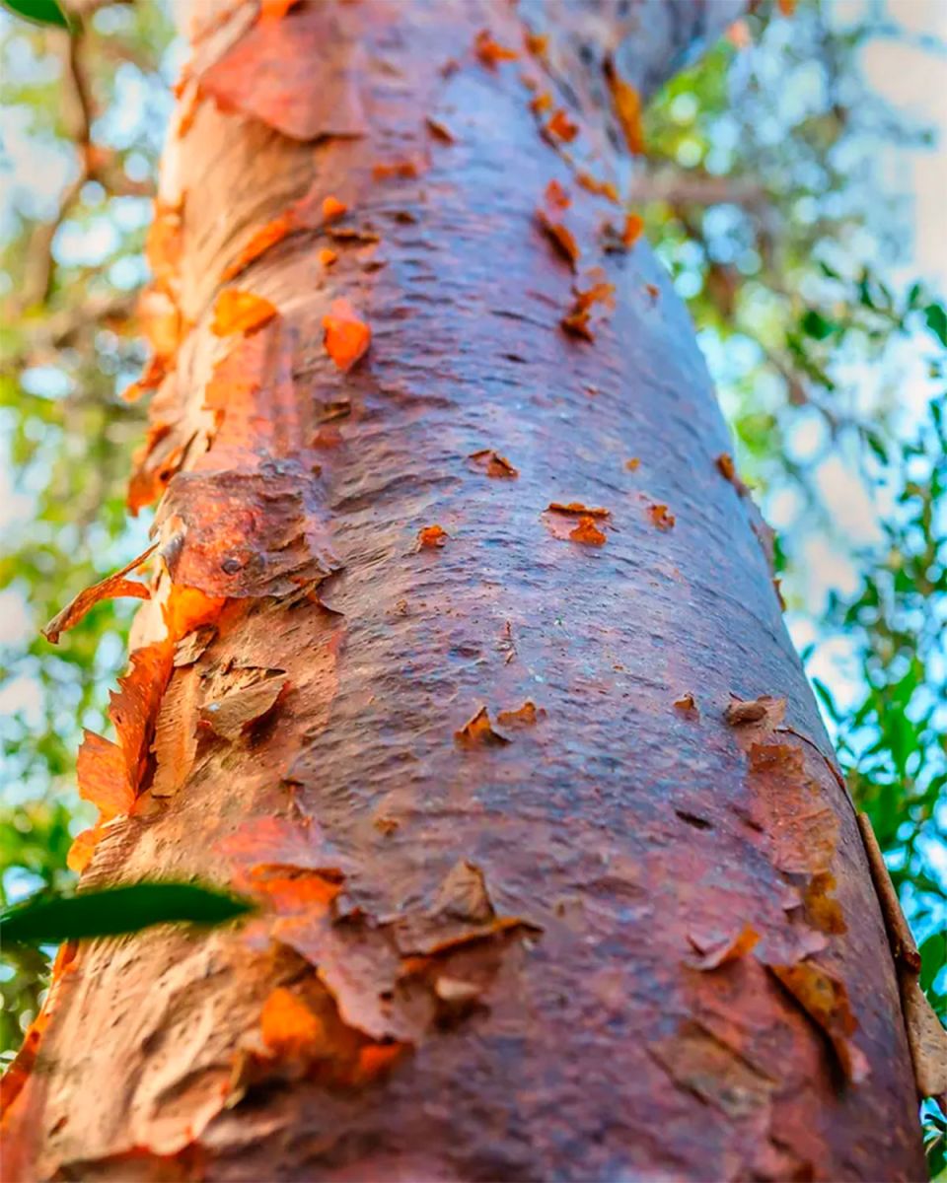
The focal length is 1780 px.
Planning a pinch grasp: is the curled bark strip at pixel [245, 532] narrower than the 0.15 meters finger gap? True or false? True
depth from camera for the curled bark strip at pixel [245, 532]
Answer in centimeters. Around 79.2 centimeters
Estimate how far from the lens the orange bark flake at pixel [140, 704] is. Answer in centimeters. Around 75.8 centimeters
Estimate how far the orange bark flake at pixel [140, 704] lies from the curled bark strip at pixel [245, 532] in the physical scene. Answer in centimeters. Around 9.1 centimeters
